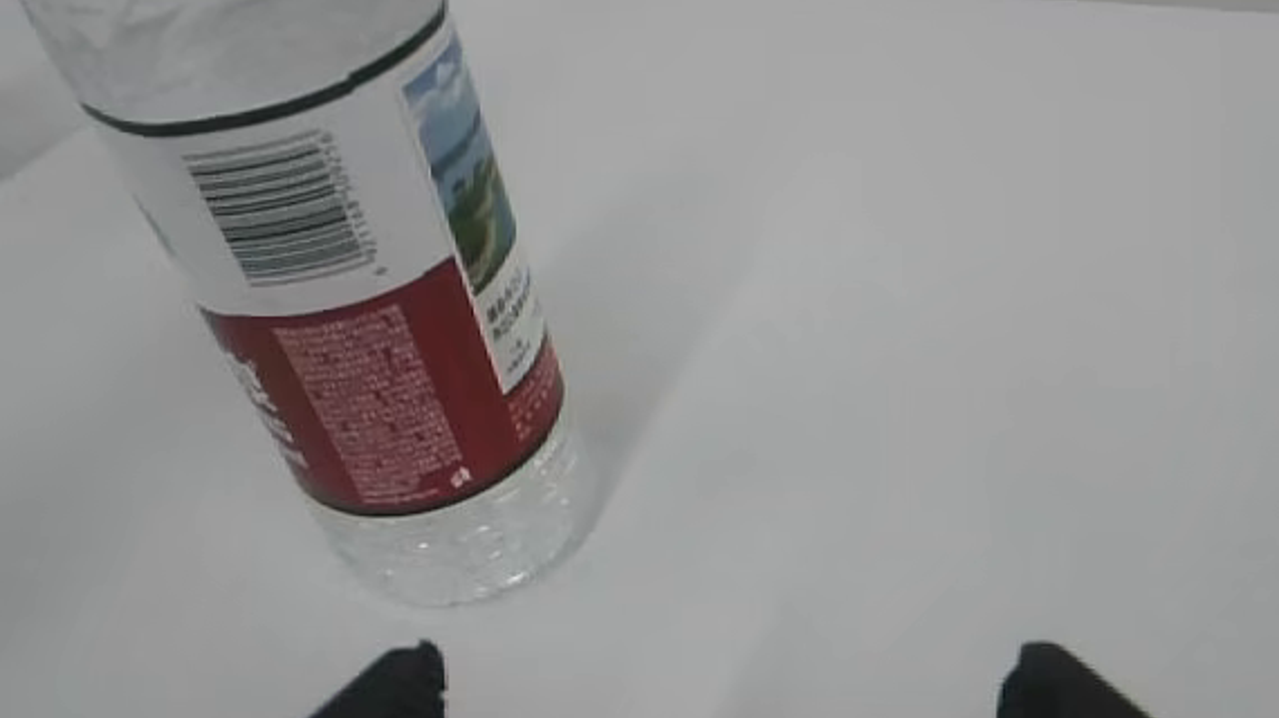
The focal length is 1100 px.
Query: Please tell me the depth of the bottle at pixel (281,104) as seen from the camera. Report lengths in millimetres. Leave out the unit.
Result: 166
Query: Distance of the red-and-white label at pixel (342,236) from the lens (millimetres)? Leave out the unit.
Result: 181
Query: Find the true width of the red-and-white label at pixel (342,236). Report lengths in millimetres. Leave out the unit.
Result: 56
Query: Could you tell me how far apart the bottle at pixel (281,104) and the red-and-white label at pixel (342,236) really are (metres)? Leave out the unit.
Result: 0.023
